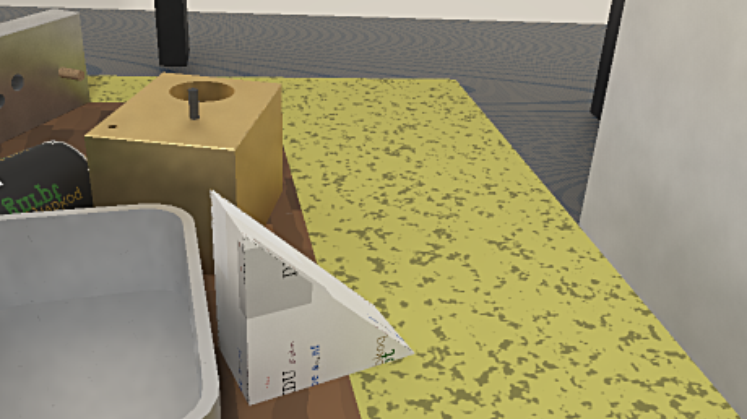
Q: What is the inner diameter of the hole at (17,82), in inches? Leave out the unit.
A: 0.5
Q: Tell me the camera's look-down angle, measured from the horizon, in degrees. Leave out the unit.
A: 28
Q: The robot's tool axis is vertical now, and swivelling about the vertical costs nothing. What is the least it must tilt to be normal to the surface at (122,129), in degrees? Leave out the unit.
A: 1
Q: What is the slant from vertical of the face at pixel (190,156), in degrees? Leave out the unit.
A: 0
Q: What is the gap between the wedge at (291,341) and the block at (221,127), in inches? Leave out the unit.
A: 2.0
